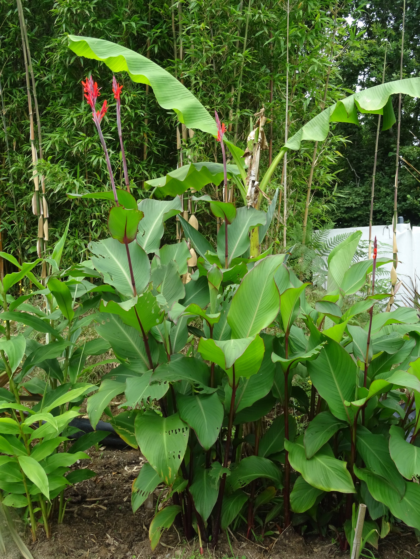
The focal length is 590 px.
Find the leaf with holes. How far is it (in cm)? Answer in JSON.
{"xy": [162, 442], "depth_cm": 227.2}
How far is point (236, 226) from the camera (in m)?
2.719
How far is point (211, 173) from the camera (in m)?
3.027
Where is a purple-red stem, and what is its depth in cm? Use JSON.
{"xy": [286, 436], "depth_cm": 246.6}
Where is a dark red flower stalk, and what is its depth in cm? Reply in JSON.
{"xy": [224, 175], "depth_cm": 247.4}
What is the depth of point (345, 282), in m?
2.653
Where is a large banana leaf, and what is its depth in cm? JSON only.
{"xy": [147, 76], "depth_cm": 306.9}
